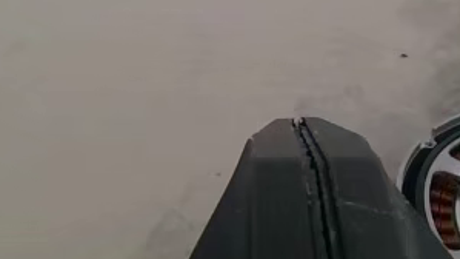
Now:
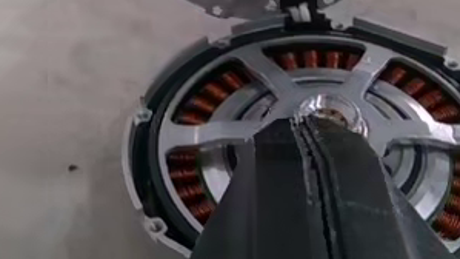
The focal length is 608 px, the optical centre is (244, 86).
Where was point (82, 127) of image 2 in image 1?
hidden
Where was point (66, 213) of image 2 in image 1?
hidden
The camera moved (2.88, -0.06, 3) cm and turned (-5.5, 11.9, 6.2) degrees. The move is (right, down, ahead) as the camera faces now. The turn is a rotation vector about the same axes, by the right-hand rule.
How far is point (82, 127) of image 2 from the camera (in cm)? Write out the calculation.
Match in image 1: hidden, so can't triangulate
Depth ~ 18.8 cm
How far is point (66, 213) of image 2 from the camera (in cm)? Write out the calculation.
Match in image 1: hidden, so can't triangulate
Depth ~ 16.4 cm
